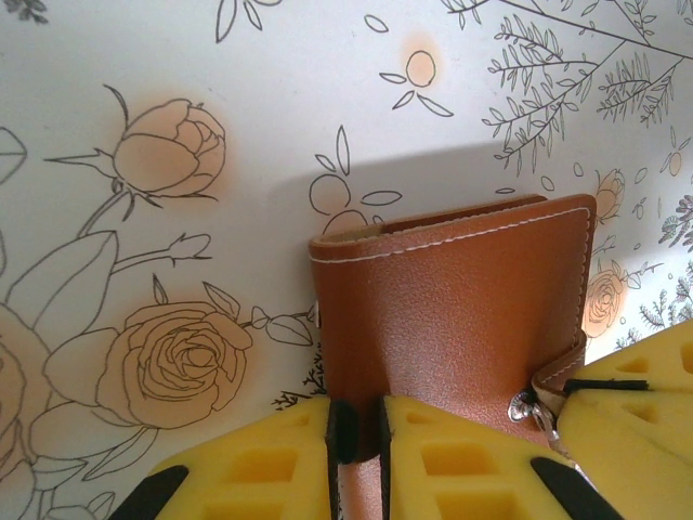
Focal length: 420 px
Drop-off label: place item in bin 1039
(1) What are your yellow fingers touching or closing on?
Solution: The edge of a brown leather wallet
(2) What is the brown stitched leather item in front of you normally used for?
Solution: Holding cards or money
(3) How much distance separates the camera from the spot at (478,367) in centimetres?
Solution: 9.9
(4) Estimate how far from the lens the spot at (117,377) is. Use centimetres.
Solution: 7.6
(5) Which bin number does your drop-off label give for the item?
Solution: The label says the item should go in bin 1039.
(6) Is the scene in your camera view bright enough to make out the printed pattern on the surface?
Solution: Yes, it's well lit
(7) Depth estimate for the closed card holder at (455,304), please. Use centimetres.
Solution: 9.2
